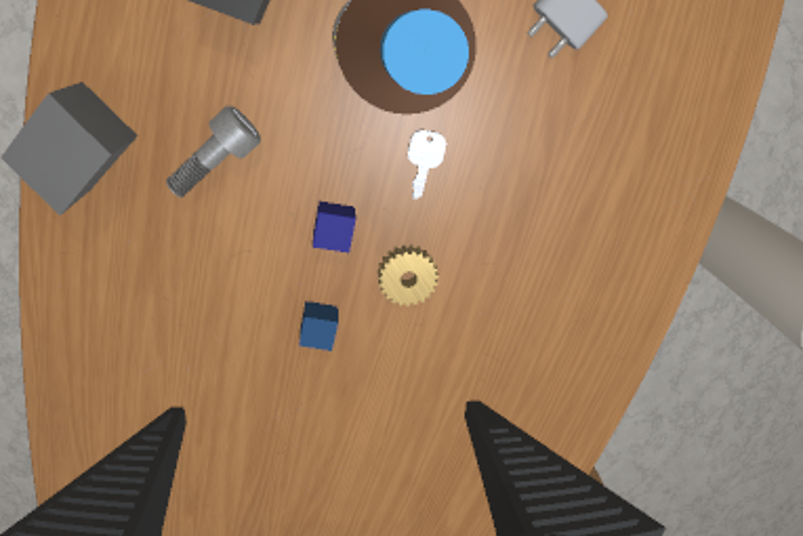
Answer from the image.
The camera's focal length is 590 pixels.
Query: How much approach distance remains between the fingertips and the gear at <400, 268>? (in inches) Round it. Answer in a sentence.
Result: For the fingertips to be even with the gear at <400, 268>, the arm must advance 8 inches.
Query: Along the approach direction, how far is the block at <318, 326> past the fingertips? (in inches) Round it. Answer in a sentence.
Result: Projected onto the approach axis, the distance from the fingertips to the block at <318, 326> comes to 8 inches.
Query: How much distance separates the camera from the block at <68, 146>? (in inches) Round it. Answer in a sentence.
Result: Looking through the camera, the block at <68, 146> is about 12 inches away.
